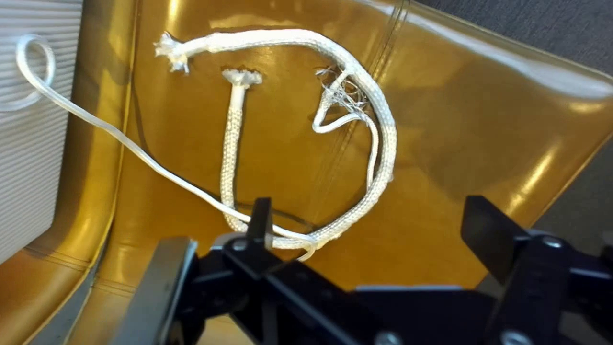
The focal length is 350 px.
What's the camera depth reading for point <368, 156>?

36.6 centimeters.

Checking: how far is point <224, 81> from my camera right now?

34.4 centimeters.

Guess how far point <256, 61> is from the lens.

33.5 centimeters.

Looking at this photo, what's the depth of point <172, 144>?

37.2 centimeters.

Can you tell how far point <401, 204> is from the camera?

38.5 centimeters.

